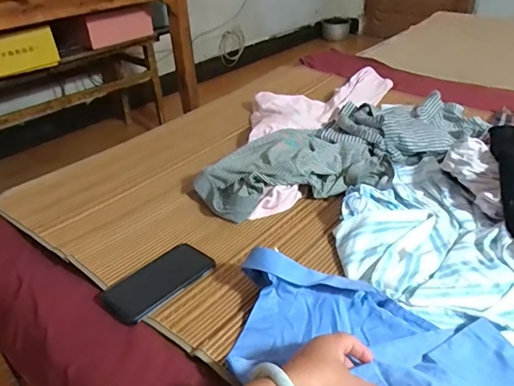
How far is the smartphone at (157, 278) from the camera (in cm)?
64.3
